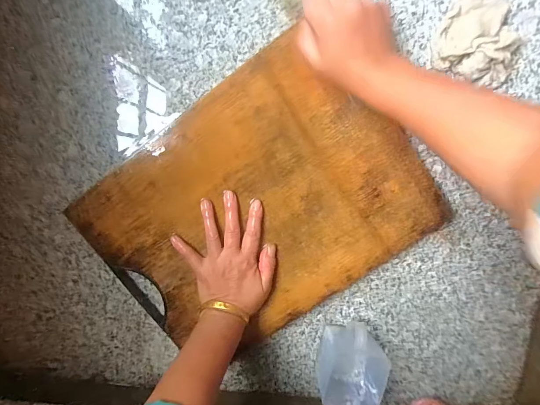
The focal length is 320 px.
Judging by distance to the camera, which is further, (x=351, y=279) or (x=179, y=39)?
(x=351, y=279)

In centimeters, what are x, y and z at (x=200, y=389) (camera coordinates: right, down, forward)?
(-6.4, 17.2, 28.0)

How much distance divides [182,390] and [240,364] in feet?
0.656

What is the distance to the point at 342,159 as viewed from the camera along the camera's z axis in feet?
1.303

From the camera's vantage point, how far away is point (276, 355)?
1.483ft

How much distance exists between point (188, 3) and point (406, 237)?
0.393 m

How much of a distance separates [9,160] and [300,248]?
398 mm

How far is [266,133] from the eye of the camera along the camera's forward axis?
38.7 centimetres

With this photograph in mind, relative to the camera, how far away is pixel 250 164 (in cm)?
39.5

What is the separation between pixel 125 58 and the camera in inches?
15.18

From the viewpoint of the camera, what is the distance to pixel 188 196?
0.403 m

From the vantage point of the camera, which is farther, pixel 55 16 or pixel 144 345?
pixel 144 345

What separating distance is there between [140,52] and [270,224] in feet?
0.872

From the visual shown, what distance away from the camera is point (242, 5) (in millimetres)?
383

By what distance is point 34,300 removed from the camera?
411 millimetres

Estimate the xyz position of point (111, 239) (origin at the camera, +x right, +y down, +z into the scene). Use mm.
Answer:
(-207, 48, 396)

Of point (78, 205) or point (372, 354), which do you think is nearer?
point (78, 205)

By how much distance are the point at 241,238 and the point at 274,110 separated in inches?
6.30

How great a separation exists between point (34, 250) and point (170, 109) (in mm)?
272

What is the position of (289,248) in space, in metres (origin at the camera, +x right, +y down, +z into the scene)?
(0.025, 0.060, 0.411)

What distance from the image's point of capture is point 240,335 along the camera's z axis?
0.373 metres
